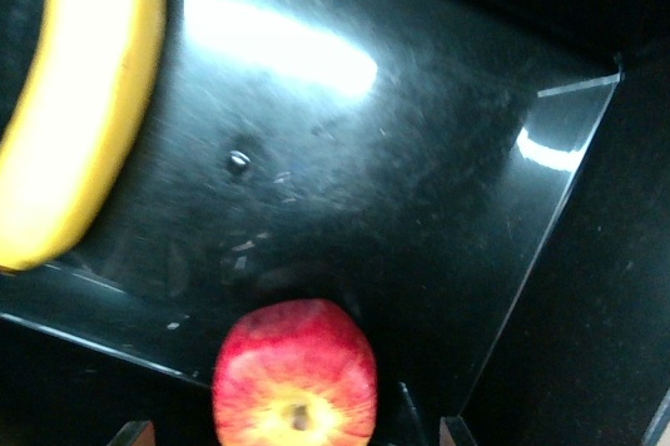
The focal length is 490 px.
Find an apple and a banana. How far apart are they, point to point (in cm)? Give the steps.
Apple: pixel (294, 380), depth ≈ 17.9 cm
Banana: pixel (64, 148), depth ≈ 18.1 cm
Gap in the image plane ≈ 12.2 cm
Depth gap = 18.1 − 17.9 = 0.2 cm
Distance = √(gap in the image plane² + depth gap²) = √(12.2² + 0.2²) = 12.2 cm
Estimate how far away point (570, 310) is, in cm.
20.3
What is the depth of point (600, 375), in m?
0.17
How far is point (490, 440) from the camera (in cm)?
22.6
